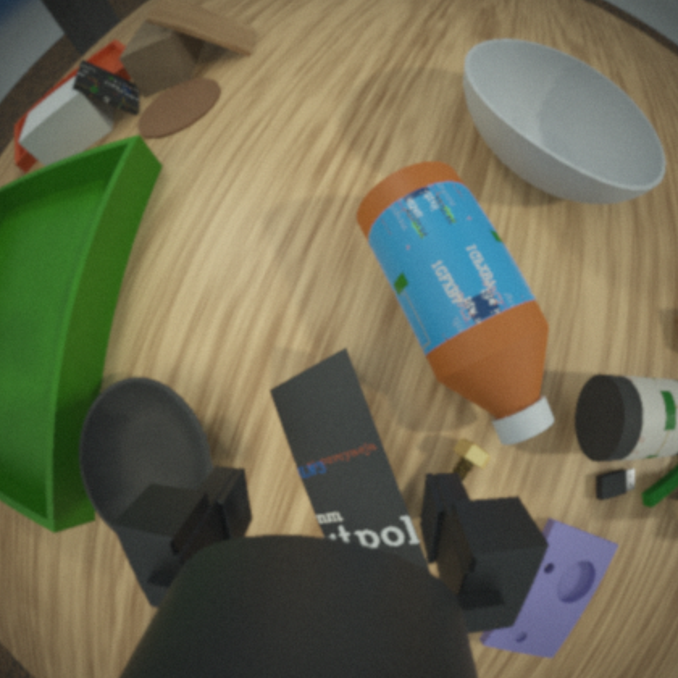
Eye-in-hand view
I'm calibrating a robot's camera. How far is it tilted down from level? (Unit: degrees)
76
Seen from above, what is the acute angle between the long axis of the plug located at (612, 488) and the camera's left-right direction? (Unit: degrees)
3
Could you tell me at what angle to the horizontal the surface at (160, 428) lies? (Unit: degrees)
1
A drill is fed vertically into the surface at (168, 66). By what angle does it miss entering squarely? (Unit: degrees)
90
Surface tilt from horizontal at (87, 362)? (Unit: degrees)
90
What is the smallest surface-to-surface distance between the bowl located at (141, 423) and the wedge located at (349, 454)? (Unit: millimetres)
43
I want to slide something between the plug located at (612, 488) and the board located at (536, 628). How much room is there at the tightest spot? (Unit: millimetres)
23
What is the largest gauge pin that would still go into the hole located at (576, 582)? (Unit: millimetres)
32
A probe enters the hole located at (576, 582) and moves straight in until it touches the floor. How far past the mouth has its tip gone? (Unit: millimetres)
7
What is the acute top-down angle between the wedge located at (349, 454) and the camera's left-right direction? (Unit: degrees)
70
